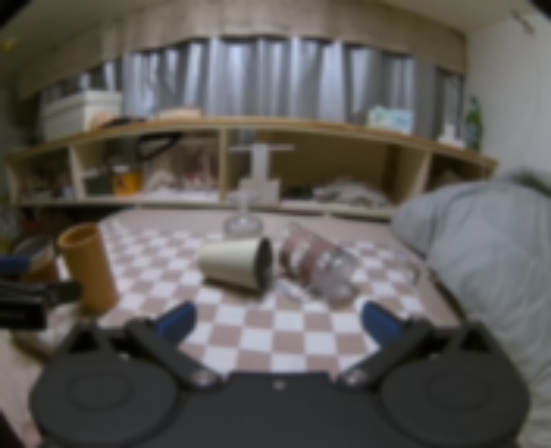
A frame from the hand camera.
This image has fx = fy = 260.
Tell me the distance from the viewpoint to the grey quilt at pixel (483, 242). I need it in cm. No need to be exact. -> Approximately 42 cm.
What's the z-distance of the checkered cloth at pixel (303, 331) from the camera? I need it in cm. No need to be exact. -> Approximately 32 cm.
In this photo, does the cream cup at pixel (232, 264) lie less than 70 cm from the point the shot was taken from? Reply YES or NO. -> YES.
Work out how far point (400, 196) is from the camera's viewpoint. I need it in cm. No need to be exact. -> Approximately 97 cm.
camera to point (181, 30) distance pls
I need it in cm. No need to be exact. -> Approximately 79 cm.
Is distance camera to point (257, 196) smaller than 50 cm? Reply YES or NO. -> YES.
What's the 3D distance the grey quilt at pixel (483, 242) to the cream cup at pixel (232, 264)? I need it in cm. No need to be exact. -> Approximately 50 cm.
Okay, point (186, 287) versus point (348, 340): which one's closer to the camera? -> Point (348, 340).
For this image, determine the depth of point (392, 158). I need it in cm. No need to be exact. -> Approximately 99 cm.
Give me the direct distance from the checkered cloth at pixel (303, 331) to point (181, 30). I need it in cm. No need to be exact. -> Approximately 124 cm.
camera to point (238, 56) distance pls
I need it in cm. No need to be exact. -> Approximately 89 cm.
